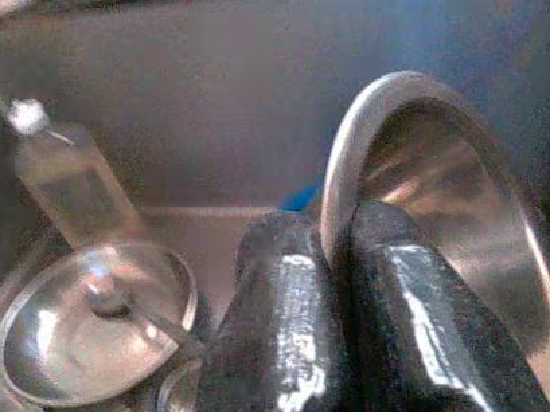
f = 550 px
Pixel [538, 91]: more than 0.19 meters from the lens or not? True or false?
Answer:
True
